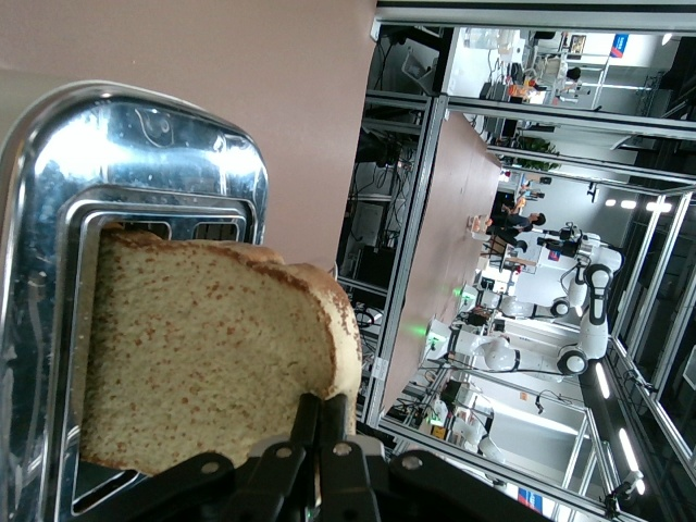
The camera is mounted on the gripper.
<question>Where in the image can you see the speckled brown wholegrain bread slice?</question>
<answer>(207, 348)</answer>
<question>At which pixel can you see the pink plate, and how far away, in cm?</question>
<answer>This image doesn't seem to have a pink plate in it.</answer>
